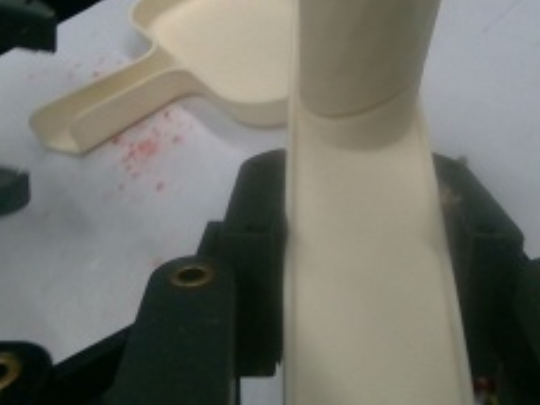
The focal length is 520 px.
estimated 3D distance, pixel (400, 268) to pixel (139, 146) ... 8.7 in
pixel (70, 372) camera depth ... 2.6 in
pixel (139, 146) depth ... 11.0 in
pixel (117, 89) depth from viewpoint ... 11.5 in
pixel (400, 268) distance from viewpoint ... 3.2 in
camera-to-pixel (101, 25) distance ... 14.9 in
